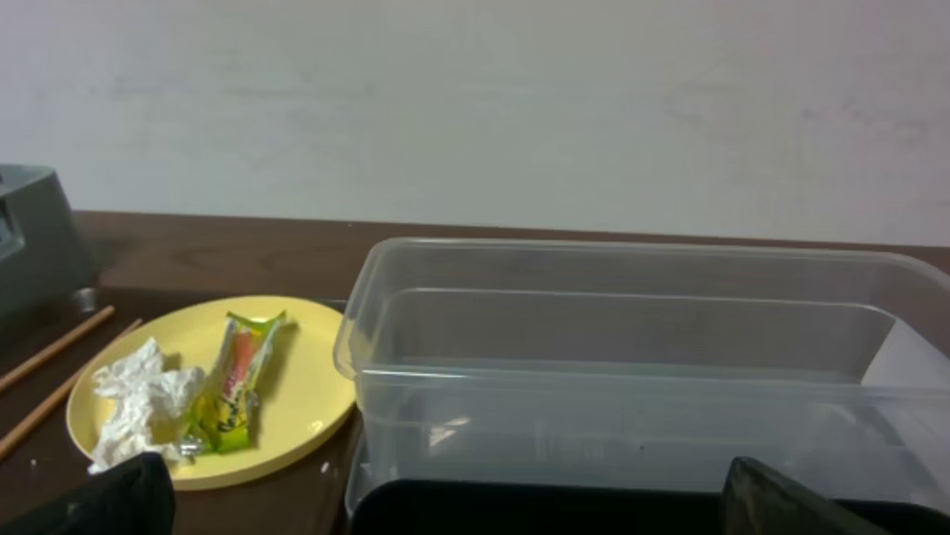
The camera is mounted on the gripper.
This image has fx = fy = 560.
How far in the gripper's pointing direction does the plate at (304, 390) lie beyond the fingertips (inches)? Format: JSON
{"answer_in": 9.2}
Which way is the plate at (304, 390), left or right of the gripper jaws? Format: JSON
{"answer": "left"}
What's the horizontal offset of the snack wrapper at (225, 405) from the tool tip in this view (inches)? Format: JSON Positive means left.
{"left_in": 5.2}
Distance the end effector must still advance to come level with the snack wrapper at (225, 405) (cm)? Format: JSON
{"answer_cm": 20.8}
